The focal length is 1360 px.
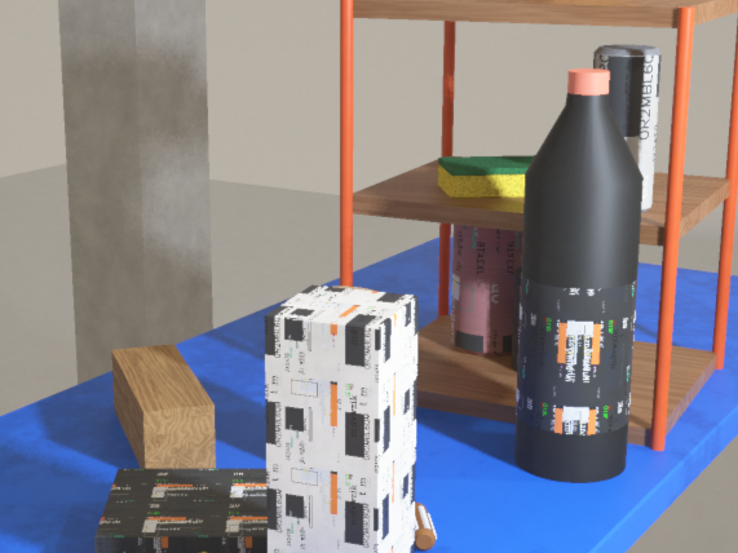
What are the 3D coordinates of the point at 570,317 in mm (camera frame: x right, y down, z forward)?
(150, 30, 1021)

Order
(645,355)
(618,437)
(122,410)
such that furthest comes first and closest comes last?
1. (645,355)
2. (122,410)
3. (618,437)

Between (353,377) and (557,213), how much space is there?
0.301m

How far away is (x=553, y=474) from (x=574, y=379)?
8.0 cm

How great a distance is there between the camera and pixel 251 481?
980 millimetres

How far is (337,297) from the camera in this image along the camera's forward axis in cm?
81.1

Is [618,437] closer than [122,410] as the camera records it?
Yes

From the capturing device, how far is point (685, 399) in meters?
1.209

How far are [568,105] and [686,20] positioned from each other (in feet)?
0.367

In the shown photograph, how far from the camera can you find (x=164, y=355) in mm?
1168

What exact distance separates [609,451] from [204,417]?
0.314 meters

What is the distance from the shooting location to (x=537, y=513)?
0.999 metres

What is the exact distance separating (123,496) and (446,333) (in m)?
0.502

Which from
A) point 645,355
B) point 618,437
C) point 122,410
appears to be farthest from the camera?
point 645,355

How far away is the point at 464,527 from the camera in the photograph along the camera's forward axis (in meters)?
0.974

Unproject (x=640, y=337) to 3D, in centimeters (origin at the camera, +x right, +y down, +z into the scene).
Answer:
(28.0, 6.4, 141.9)

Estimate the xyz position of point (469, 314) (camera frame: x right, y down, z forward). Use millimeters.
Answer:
(95, 36, 1293)

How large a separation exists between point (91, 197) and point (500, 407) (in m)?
1.318

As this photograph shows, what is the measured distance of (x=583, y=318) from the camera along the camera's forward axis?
102.0 centimetres

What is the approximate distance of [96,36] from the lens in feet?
7.357

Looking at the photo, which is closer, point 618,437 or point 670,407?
point 618,437

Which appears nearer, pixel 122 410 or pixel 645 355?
pixel 122 410

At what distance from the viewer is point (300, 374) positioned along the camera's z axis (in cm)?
77.6
